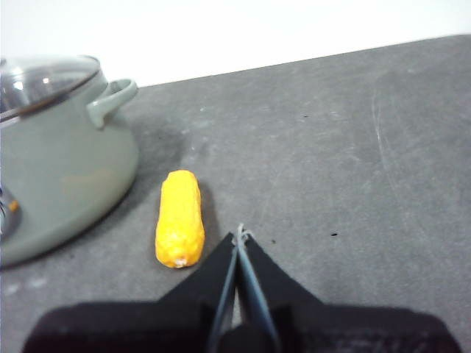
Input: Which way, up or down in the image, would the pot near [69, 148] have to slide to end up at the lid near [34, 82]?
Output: up
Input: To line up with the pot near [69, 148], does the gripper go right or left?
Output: left
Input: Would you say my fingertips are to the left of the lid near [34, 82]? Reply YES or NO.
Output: NO
